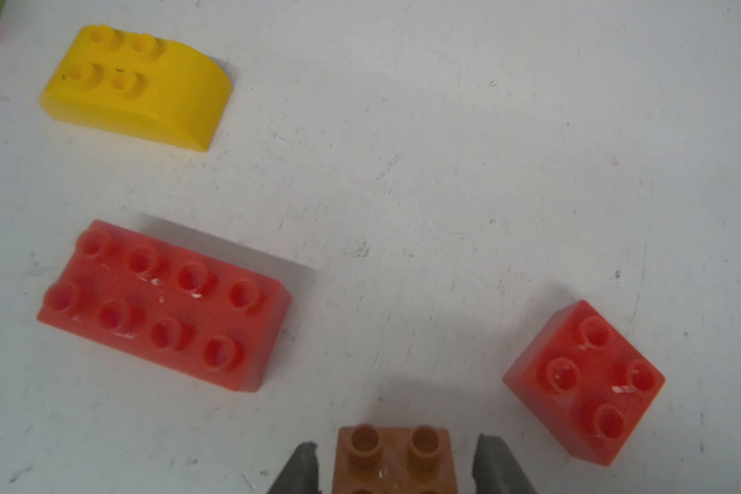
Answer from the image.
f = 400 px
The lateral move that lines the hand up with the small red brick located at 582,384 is 56 millimetres to the right.
